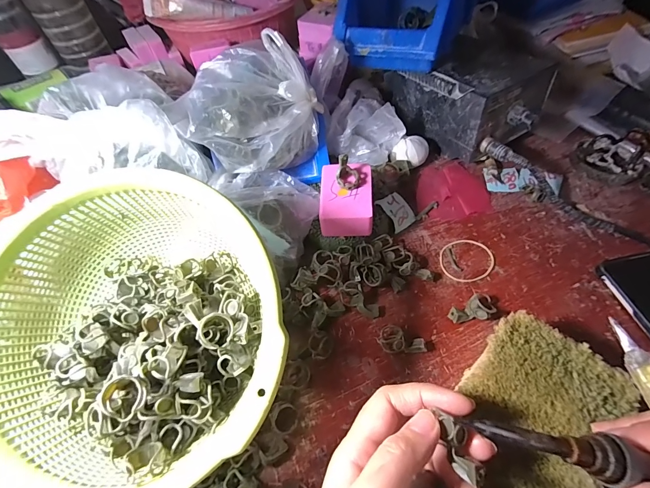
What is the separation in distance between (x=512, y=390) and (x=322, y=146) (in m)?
0.274

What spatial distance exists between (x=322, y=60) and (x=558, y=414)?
36.6 centimetres

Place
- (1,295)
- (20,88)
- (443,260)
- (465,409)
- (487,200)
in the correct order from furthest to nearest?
1. (20,88)
2. (487,200)
3. (443,260)
4. (1,295)
5. (465,409)

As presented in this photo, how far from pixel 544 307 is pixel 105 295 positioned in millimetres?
374

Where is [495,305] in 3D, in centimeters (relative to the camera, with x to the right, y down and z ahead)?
(15.1, 5.4, 29.2)

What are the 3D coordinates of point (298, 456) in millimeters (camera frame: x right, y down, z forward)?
(-19, 154, 238)

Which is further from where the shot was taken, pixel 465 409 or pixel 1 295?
pixel 1 295

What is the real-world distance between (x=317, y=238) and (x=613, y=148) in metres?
0.356

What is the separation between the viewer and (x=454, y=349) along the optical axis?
273 millimetres

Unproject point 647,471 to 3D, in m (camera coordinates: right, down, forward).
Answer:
(0.151, 0.106, 0.154)

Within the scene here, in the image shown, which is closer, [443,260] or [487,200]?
[443,260]

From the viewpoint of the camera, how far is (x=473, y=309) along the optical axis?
0.278 metres

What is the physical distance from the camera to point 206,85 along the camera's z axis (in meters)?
0.289

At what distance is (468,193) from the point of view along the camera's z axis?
0.366 metres

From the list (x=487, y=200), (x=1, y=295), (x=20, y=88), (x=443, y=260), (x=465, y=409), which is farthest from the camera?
(x=20, y=88)

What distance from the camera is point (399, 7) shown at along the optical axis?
1.440ft

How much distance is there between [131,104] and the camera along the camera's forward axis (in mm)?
258

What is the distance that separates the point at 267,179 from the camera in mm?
326

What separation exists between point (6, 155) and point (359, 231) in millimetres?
311

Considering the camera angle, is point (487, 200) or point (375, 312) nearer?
point (375, 312)

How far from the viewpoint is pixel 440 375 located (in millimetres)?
262

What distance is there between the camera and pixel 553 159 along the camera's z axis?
0.390m

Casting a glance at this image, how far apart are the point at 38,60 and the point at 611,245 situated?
84.3 cm
